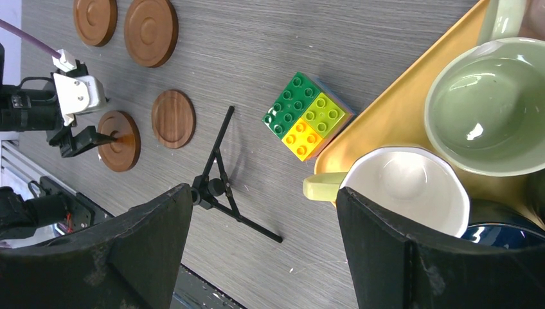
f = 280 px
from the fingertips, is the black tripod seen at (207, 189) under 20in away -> Yes.
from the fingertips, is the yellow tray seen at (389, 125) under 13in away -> Yes.
